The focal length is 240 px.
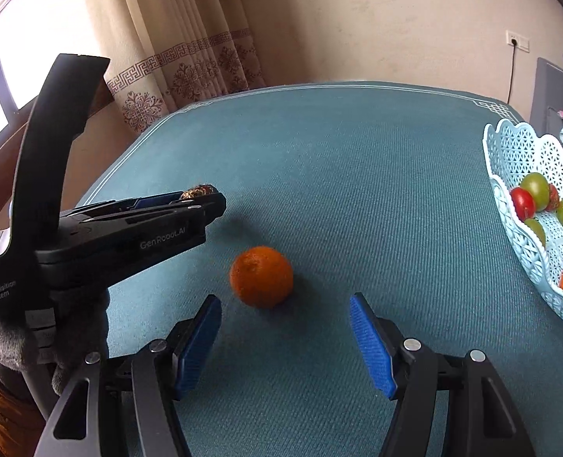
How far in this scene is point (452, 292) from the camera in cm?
12.2

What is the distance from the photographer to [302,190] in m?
0.212

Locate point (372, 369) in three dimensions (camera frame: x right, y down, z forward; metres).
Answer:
(0.035, 0.055, 0.077)

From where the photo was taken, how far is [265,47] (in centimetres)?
107.2

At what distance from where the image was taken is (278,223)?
7.59 inches

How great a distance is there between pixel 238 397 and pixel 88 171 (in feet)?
2.230

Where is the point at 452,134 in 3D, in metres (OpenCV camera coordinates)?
(0.210, -0.119, 0.225)

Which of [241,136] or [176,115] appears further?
[176,115]

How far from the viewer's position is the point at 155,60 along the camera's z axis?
522 millimetres

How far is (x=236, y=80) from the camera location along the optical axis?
92.1 centimetres

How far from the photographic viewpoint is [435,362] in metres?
0.058

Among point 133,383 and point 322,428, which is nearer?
point 133,383

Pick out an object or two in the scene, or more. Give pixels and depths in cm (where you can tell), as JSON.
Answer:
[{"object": "orange", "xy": [262, 277], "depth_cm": 12.7}, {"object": "light blue lattice basket", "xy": [521, 228]}, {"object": "brown fruit", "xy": [199, 192], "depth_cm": 17.5}]

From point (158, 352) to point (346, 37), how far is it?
1.395m

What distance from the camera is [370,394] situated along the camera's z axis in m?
0.101

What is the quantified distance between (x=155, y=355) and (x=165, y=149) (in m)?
0.366

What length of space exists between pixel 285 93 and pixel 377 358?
17.87 inches
